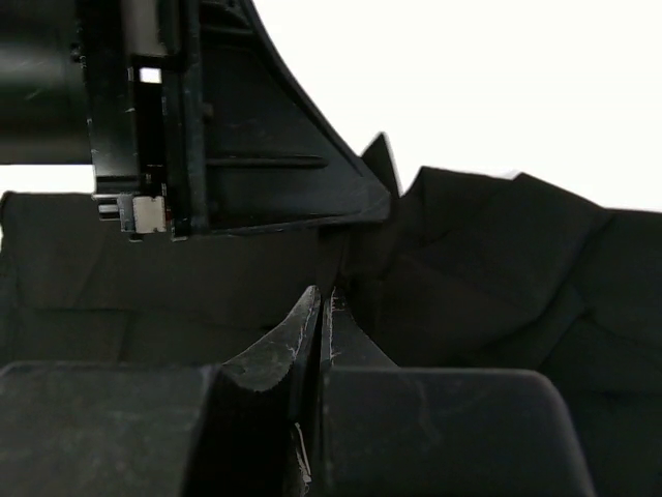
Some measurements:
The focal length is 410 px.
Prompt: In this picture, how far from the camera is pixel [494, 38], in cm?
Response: 35.2 cm

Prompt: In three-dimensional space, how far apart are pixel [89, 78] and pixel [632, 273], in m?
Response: 0.328 m

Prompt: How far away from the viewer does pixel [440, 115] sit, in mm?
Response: 354 mm

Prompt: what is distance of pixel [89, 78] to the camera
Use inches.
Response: 3.9 in

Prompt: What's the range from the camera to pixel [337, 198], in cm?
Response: 15.5 cm

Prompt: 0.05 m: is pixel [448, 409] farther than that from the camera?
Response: no

